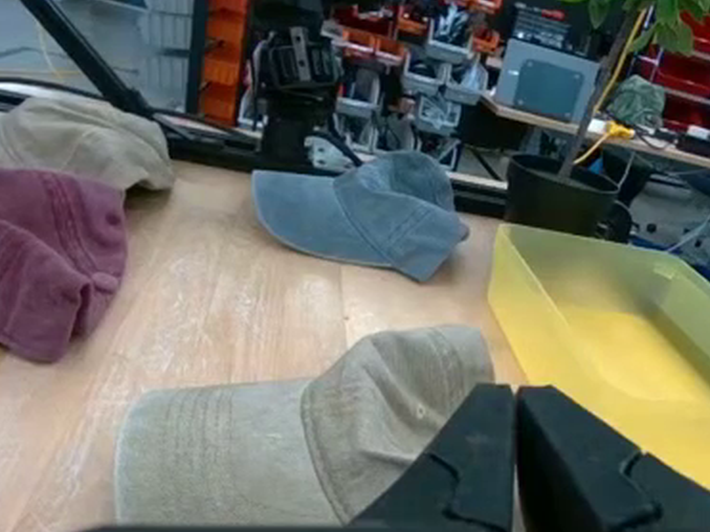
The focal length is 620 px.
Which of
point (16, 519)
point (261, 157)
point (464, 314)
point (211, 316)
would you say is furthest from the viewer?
point (261, 157)

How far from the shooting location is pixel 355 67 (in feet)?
7.909

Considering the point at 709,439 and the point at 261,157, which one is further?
the point at 261,157

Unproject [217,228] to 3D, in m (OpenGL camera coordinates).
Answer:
(-0.117, 0.032, -0.572)

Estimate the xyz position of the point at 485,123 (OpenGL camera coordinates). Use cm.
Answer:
(52.3, 56.7, -244.9)

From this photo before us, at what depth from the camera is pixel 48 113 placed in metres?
0.565

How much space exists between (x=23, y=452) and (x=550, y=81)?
7.647 feet

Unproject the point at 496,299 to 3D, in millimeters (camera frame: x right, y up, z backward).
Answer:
(120, -28, -511)

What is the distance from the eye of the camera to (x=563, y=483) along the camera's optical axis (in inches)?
2.78

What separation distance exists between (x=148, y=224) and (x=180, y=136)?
0.199m

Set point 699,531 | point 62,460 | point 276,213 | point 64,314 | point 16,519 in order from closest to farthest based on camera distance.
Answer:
point 699,531, point 16,519, point 62,460, point 64,314, point 276,213

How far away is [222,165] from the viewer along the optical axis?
72.6 cm

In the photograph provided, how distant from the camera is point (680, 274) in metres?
0.533

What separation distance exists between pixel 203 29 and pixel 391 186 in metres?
2.358

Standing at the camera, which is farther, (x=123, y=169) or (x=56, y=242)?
(x=123, y=169)

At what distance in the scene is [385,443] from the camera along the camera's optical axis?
273mm

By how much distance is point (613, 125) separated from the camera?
2349 mm

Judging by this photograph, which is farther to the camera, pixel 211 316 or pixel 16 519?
pixel 211 316

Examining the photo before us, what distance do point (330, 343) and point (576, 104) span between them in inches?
85.87

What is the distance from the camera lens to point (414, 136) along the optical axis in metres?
2.438

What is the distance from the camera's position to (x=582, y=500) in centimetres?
6.3

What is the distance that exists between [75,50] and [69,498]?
0.531m

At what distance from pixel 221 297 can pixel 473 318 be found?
197 millimetres
